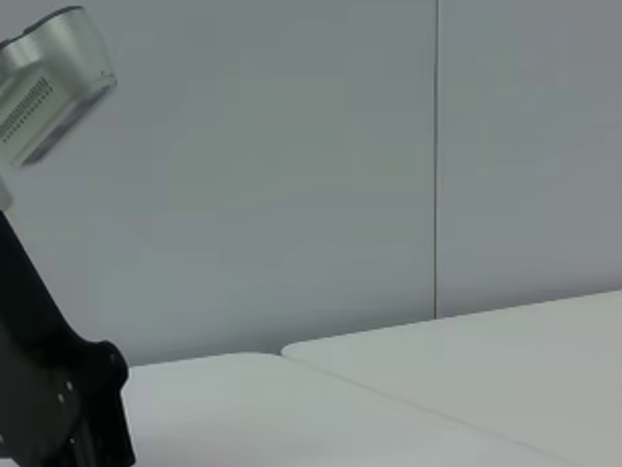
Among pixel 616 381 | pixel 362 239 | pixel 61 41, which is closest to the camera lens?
pixel 61 41

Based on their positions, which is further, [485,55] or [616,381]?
[485,55]

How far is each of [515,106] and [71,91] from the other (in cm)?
62.6

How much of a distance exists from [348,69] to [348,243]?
0.15 meters

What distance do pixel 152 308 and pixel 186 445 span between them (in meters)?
0.23

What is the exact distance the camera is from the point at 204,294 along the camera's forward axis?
0.97 m

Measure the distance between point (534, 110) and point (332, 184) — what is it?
22.9 cm

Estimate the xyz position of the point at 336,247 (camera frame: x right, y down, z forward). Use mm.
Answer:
(21, 12, 1033)

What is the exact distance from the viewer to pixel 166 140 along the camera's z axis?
3.050 ft

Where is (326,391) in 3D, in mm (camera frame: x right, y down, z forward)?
(10, 107, 848)

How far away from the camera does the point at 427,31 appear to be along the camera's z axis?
3.448 ft

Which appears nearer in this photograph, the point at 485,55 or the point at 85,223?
the point at 85,223

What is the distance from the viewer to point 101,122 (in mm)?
897

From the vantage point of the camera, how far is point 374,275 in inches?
41.73

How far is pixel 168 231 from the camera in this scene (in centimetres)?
94.3

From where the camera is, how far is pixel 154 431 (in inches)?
29.81

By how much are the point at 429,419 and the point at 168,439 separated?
0.17m

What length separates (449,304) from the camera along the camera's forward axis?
43.67 inches

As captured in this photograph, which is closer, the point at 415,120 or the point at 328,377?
the point at 328,377

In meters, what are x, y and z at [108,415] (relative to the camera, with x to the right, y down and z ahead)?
(-0.088, 0.079, 0.533)

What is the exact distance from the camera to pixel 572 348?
0.97 meters

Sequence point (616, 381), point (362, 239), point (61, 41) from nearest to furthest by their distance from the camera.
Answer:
1. point (61, 41)
2. point (616, 381)
3. point (362, 239)

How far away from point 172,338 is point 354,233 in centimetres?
18.6
